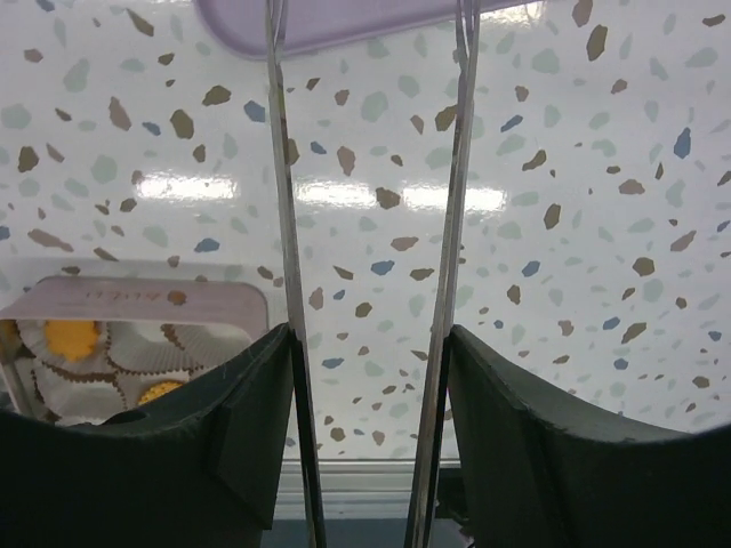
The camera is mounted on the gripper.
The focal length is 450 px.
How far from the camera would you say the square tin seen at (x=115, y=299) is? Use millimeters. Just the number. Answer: 322
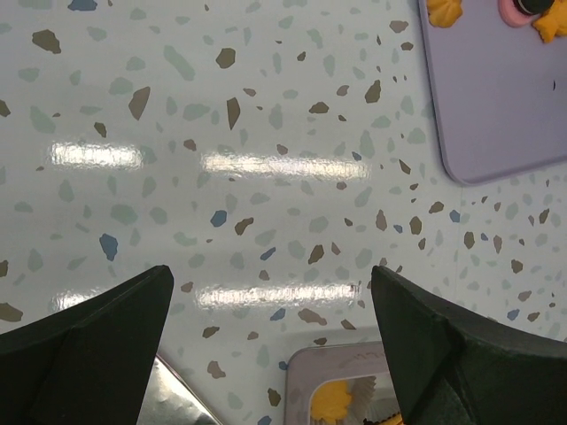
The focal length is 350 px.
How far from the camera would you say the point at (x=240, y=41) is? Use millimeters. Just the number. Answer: 290
